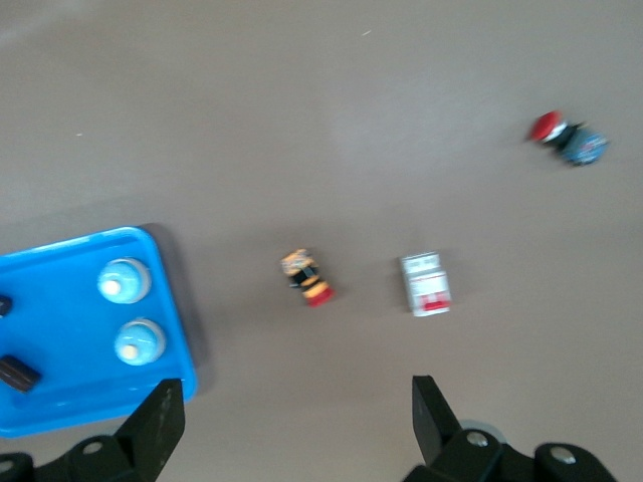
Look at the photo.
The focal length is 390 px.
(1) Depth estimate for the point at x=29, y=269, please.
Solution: 55.9 cm.
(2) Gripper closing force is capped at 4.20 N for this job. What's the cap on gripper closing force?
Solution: It's capped at 4.20 N.
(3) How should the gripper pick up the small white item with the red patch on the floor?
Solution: Close the jaws gently across its narrow sides and lift straight up so it doesn't get crushed.
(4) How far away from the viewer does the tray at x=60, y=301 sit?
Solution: 56.6 cm.
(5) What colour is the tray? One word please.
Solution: Blue
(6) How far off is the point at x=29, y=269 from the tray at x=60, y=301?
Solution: 6.3 cm.
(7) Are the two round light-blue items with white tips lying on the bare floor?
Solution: No, they're both in the tray.
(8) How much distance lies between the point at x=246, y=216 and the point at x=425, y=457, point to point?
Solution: 44.0 cm.
